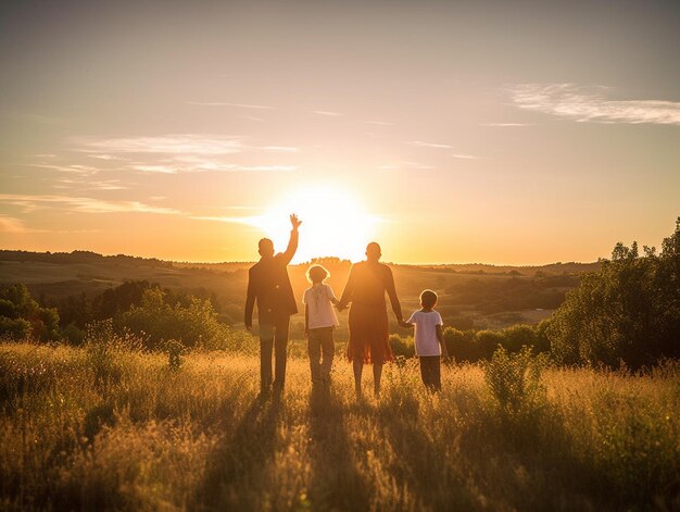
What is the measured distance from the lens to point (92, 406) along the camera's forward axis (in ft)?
27.5

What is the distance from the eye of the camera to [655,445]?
573 cm

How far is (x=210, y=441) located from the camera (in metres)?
6.73

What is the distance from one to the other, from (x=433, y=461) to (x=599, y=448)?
1.78 m

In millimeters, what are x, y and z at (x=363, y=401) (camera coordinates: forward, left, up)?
(9078, -363, -2265)

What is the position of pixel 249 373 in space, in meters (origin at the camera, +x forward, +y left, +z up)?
(12.38, 1.92, -2.49)

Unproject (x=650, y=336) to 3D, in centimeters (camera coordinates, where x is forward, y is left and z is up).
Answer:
(2164, -1150, -298)

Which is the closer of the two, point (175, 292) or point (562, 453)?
point (562, 453)

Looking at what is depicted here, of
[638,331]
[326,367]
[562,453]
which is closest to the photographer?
[562,453]

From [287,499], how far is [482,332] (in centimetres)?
3353

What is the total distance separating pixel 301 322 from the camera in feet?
206

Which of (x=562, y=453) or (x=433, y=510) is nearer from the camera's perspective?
(x=433, y=510)

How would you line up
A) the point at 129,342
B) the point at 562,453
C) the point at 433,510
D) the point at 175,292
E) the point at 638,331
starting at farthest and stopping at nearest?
the point at 175,292 > the point at 638,331 > the point at 129,342 > the point at 562,453 > the point at 433,510

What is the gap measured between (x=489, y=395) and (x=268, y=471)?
3.51m

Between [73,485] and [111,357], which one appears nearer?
[73,485]

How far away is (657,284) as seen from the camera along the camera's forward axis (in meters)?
21.9

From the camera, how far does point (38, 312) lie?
3806 cm

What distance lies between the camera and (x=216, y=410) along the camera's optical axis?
8336 millimetres

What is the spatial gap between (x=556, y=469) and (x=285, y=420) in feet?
11.5

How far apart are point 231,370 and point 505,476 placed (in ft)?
25.7

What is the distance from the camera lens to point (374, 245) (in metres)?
10.4

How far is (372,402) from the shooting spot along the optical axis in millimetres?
8891

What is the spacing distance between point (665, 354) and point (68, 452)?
21463 mm
